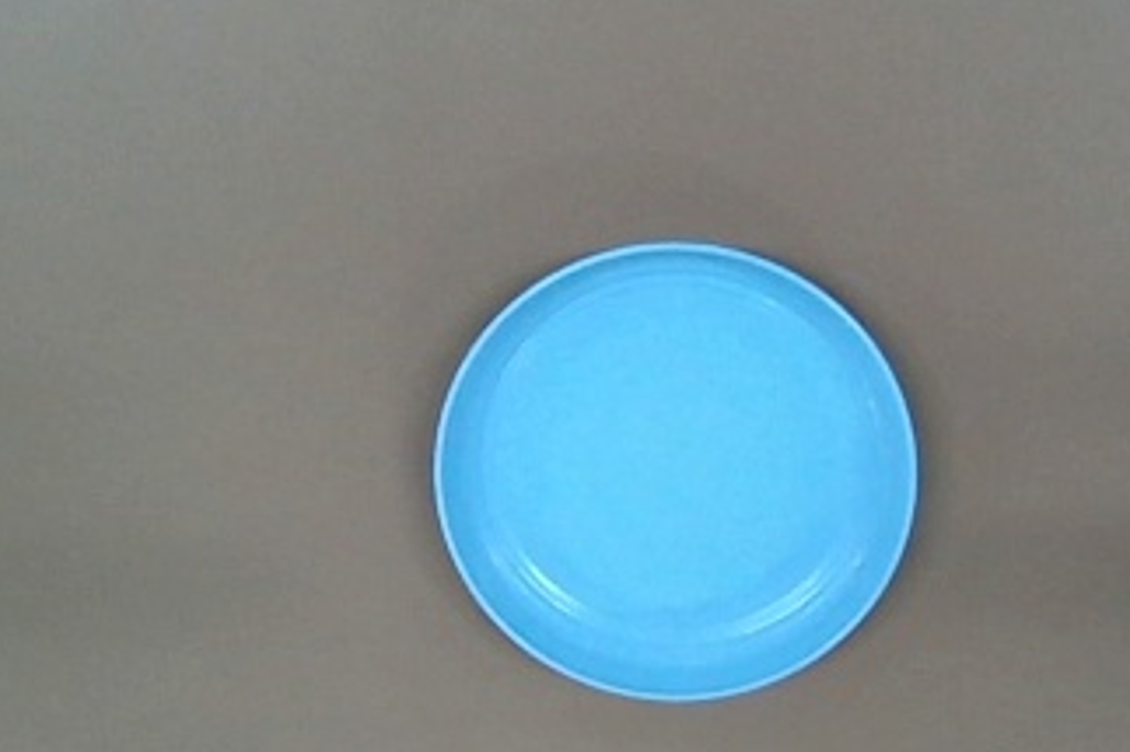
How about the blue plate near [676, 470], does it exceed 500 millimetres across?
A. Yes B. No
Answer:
B. No
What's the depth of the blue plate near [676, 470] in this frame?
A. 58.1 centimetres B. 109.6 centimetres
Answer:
A. 58.1 centimetres
